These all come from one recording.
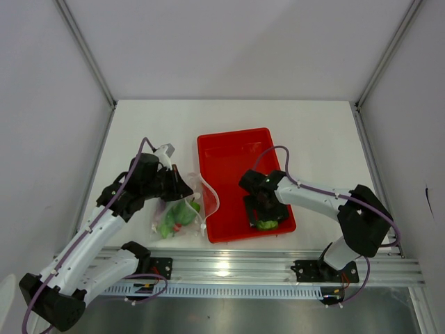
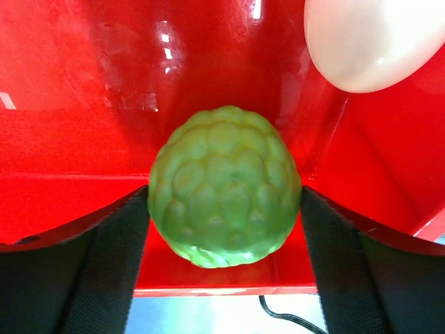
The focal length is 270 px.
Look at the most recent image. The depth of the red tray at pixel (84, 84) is 13.9 cm.
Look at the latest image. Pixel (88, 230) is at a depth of 8.6 cm.
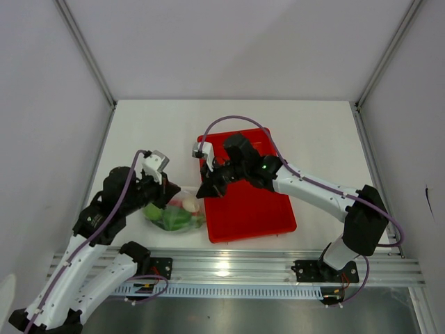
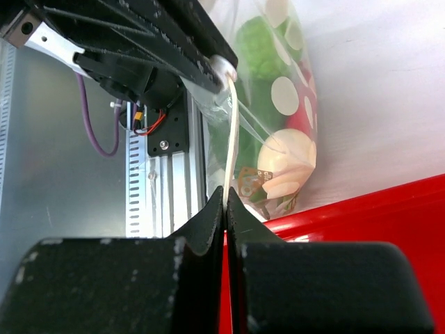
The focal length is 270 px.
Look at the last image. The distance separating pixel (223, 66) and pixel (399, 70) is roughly 28.6 cm.
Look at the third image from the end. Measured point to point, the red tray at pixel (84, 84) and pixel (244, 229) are 10.8 cm apart.
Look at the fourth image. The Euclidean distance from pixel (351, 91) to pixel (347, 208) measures 15.9 cm.
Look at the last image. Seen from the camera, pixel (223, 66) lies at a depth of 13.2 cm.
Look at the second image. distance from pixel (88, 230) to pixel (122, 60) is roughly 8.6 cm
